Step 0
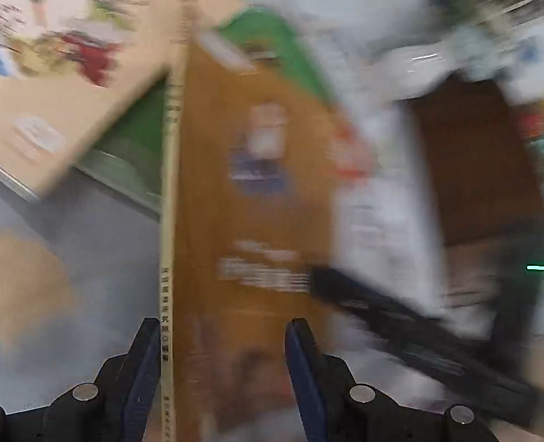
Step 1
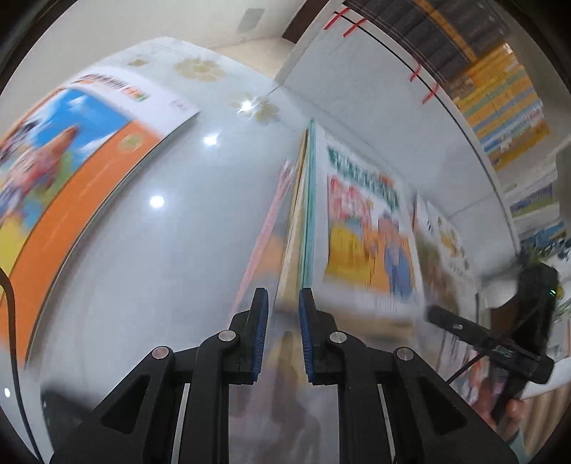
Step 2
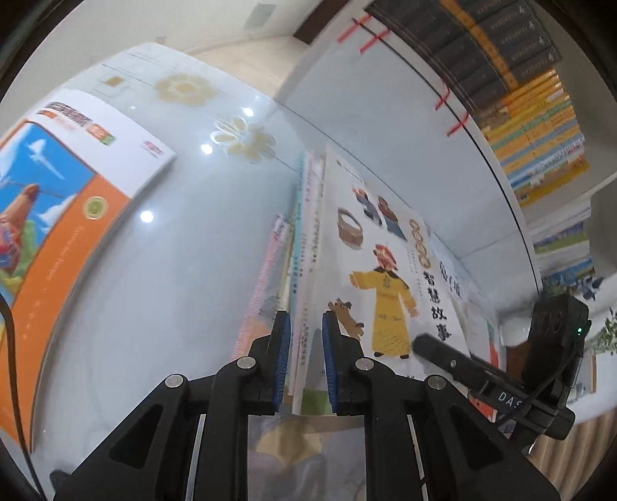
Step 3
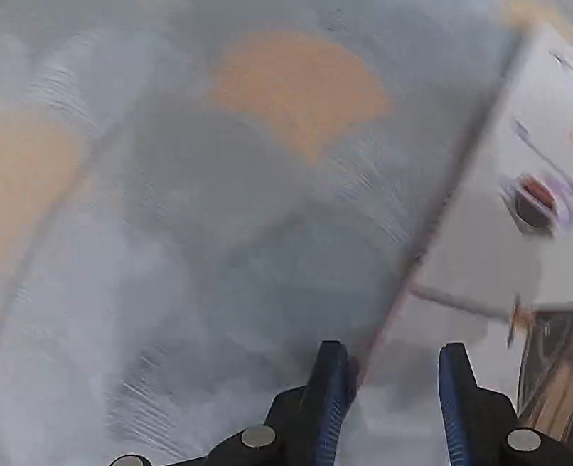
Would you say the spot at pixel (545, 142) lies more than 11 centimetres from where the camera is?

Yes.

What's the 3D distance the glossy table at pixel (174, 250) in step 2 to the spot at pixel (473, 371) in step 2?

Around 22.5 centimetres.

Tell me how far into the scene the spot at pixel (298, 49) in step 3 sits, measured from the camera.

Around 16.2 centimetres.

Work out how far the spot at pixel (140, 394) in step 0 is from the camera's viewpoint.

Around 7.7 centimetres.

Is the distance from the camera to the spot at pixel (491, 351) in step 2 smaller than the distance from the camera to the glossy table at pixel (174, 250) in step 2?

No.

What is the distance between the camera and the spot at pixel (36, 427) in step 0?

Around 5.6 centimetres.

